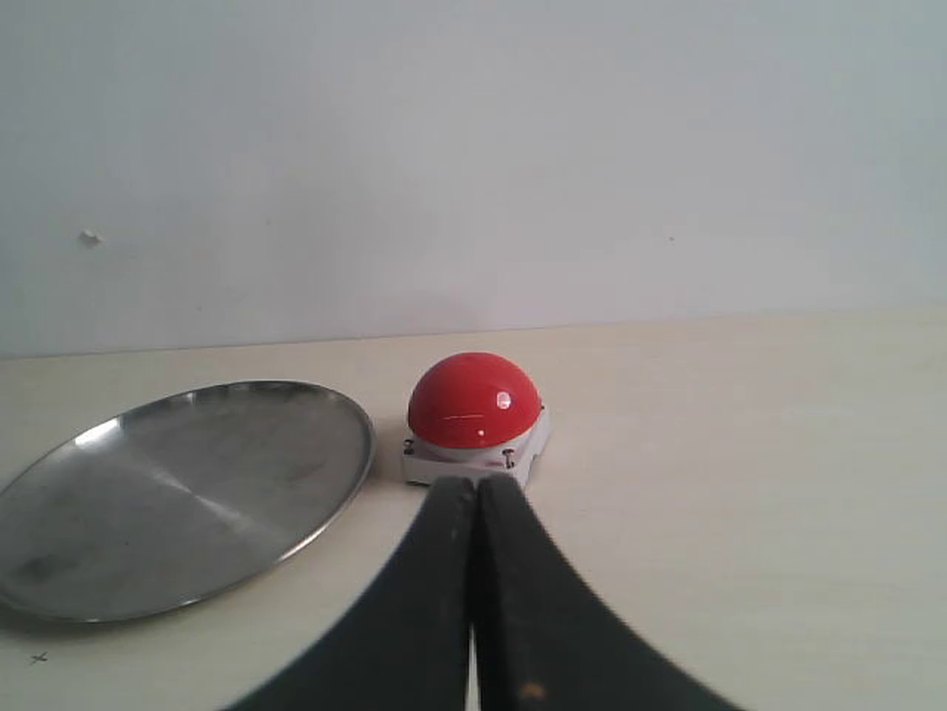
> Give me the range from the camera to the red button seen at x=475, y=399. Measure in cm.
I'd say 46.5 cm.
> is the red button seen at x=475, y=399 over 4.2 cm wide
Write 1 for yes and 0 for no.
1
